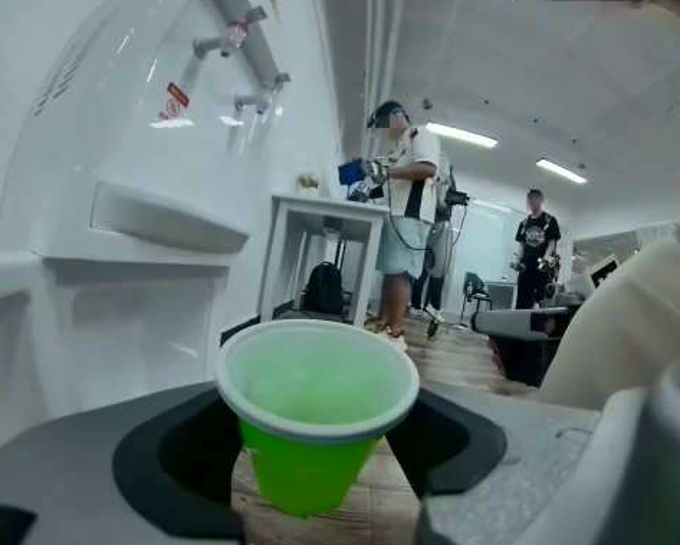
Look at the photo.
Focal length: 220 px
Depth to the point at (331,227), please. Give it in m. A rough figure will do.

roughly 1.3 m

depth from camera for the point at (427,101)
Give it in m. A rough figure will do.

roughly 2.6 m

So how far away from us is the point at (292,258) in this picture, in m? A rough figure will do.

roughly 1.7 m

Tell me the distance from the viewpoint to the point at (478,120). Give it in m. A rough figure will do.

roughly 3.2 m

How far is the point at (492,130) from where the picture was taken, in m? A rough figure will do.

roughly 3.3 m

distance from camera to the point at (348,97), in m? A rough figure will do.

roughly 2.8 m

how far away is the point at (383,381) from the point at (427,101)
Give it in m. A rough figure will do.

roughly 3.7 m

